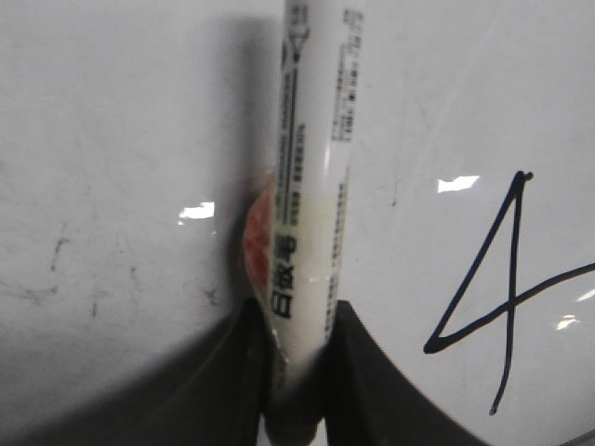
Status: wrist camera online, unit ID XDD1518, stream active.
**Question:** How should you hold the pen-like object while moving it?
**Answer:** Firmly but gently, without squeezing hard

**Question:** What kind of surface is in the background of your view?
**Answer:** A shiny, smudged white surface

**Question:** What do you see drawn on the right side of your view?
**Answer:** A black hand-drawn mark that looks like the number 4.

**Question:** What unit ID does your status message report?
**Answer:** The reported unit ID is XDD1518.

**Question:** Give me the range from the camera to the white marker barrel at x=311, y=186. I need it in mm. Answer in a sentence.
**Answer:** It's 101 mm away.

